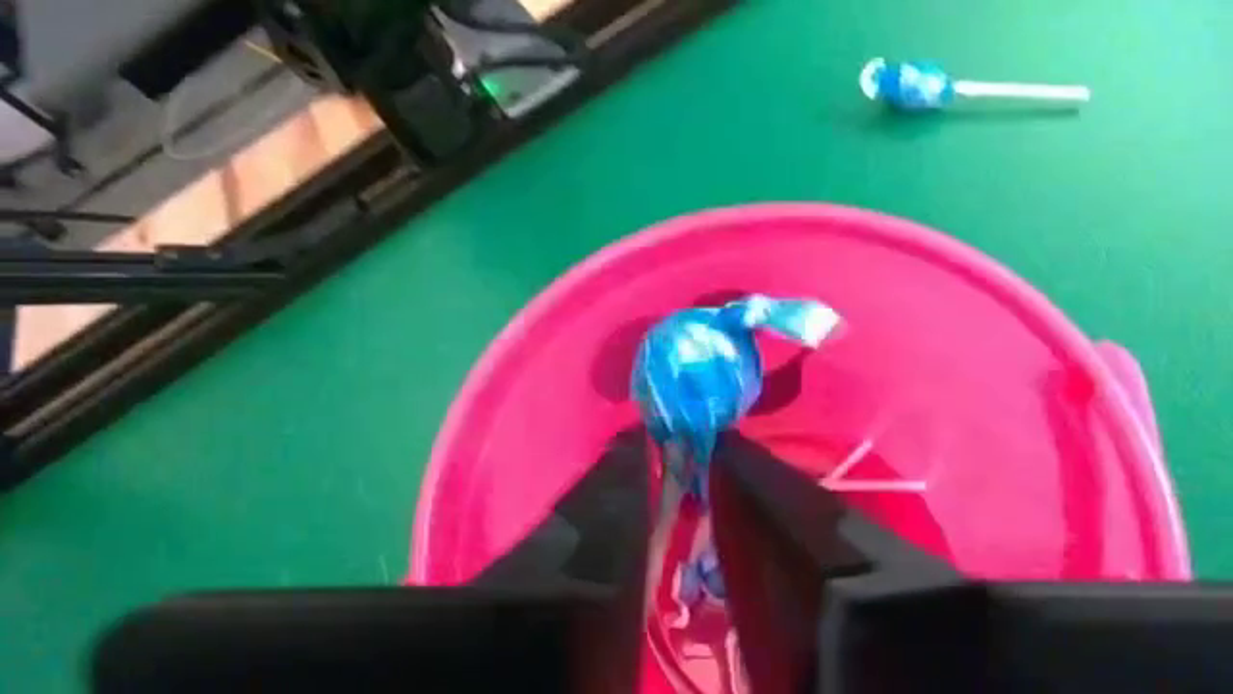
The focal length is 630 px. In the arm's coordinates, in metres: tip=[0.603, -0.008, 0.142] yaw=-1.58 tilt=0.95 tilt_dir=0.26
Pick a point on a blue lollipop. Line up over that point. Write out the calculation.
Blue lollipop: at (698, 373)
Spot straight below the gripper: (789, 591)
Offset right in the image ≈ 0.003 m
Offset up in the image ≈ 0.018 m
Image right, in the arm's axes = (cos(yaw), sin(yaw)) = (cos(-1.58), sin(-1.58)) = (-0.009, -1.000)
Image up, in the arm's axes = (-sin(yaw), cos(yaw)) = (1.000, -0.009)
Move = offset right × image right + offset up × image up = 0.003 × (-0.009, -1.000) + 0.018 × (1.000, -0.009) = (0.018, -0.003) m
Target = tip + move = (0.603, -0.008) + (0.018, -0.003) = (0.621, -0.011) m
Length of the move = √(0.018² + (-0.003)²) = 0.018 m
Already lined up (within 0.02 m)? 0.018 < 0.02, so yes
